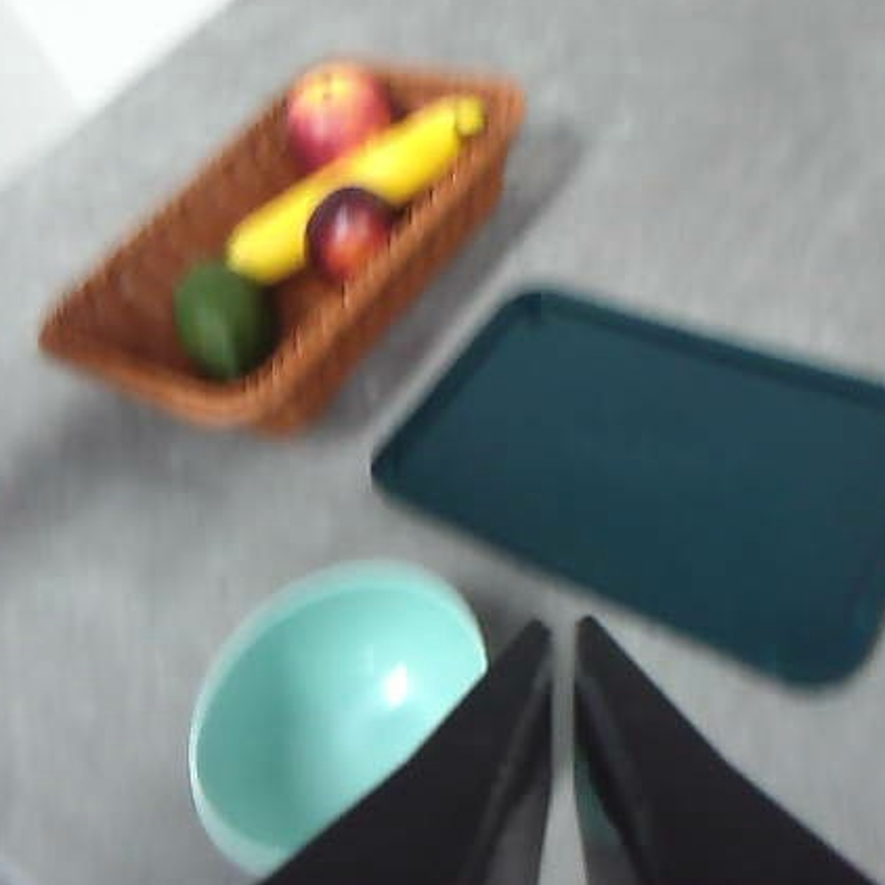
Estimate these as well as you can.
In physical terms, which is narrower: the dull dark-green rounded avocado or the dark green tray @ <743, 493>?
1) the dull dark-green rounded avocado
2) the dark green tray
1

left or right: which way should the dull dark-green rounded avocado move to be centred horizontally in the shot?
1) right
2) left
1

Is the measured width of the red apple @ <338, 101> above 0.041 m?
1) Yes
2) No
1

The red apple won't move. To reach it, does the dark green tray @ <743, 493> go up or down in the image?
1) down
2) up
2

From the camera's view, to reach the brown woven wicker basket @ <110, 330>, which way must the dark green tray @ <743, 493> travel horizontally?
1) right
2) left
2

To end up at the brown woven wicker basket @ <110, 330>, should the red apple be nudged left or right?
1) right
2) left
2

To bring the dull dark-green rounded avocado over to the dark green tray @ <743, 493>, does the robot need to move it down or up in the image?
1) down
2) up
1

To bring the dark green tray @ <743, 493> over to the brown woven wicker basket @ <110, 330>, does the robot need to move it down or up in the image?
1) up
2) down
1

